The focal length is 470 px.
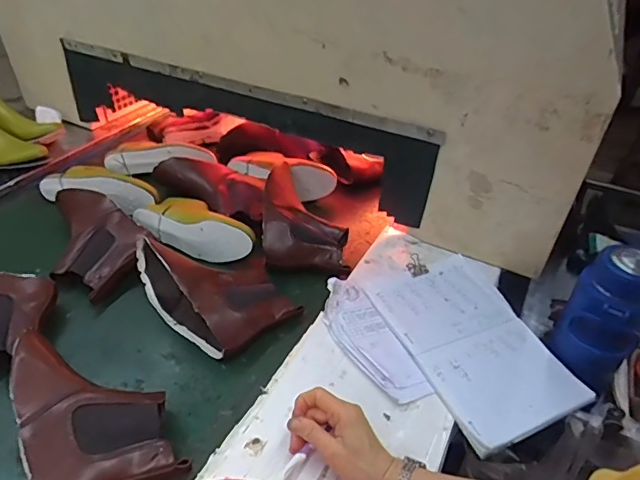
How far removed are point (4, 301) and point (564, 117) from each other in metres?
0.862

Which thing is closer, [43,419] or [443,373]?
[43,419]

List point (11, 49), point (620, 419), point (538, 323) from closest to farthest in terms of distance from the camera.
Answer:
point (620, 419) → point (538, 323) → point (11, 49)

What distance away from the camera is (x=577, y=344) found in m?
0.663

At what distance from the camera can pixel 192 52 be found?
0.948 meters

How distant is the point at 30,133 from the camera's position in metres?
1.133

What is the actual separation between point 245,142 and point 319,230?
17.45 inches

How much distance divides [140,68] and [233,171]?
29.2 centimetres

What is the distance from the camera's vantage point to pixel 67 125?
4.040 feet

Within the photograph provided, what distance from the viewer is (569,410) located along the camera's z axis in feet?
2.132

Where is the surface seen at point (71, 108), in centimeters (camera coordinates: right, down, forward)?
(-62.7, -33.1, 119.5)

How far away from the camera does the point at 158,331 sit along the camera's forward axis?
2.472 ft

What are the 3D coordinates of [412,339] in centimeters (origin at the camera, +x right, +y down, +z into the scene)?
(13.9, 15.0, 71.4)

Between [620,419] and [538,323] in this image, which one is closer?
[620,419]

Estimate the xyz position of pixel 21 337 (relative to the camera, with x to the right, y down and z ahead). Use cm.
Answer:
(-39.5, 13.0, 62.8)

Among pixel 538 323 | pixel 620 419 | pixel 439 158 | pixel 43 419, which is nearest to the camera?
pixel 43 419

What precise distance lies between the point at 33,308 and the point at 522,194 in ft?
2.557

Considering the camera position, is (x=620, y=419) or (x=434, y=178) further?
(x=434, y=178)

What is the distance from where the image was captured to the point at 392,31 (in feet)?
2.802

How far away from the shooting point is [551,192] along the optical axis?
0.733 m

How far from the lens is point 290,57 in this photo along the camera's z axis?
2.783 ft

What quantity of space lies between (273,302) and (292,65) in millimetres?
427

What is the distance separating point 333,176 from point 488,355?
19.67 inches
